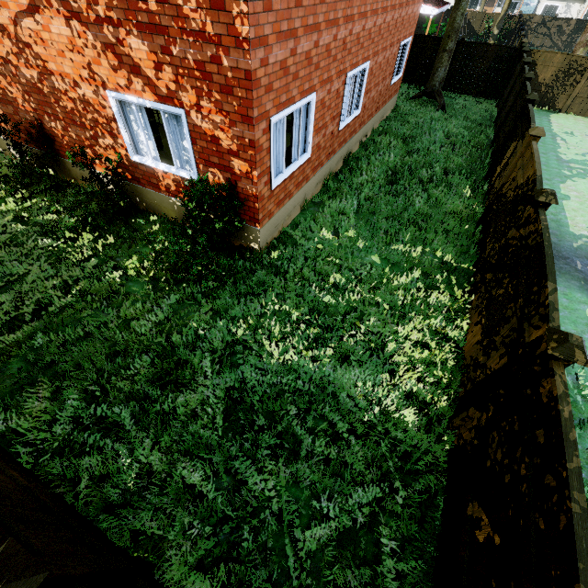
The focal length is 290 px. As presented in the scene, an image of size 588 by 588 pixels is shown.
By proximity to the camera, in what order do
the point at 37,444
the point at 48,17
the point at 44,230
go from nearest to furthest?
the point at 37,444 < the point at 48,17 < the point at 44,230

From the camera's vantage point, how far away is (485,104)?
16.1 metres

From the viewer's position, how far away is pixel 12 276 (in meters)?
6.30

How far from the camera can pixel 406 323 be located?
19.1ft

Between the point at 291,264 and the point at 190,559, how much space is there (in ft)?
17.2

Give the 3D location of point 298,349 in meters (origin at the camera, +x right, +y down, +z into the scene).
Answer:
(0.07, 1.01, 5.32)

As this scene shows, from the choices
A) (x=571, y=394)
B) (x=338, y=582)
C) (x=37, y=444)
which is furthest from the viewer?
(x=571, y=394)

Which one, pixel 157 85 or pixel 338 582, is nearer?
pixel 338 582

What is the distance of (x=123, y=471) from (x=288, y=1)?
7388 mm

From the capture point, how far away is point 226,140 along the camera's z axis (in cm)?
545

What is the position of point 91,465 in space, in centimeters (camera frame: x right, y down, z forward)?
(-282, 238, 409)

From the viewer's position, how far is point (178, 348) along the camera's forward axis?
17.2 ft

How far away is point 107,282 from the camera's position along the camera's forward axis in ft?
20.6

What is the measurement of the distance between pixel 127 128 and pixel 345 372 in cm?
696

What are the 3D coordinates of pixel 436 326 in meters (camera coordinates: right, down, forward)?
(2.86, 0.65, 5.88)

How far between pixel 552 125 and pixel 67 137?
20244 millimetres

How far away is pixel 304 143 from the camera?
7414 mm

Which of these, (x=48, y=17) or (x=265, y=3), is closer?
(x=265, y=3)

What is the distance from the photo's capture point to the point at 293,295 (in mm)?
6191

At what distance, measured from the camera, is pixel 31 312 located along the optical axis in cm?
573

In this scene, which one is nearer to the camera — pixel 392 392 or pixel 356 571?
pixel 356 571

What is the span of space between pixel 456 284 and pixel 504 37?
32457mm

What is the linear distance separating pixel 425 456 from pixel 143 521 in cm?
394
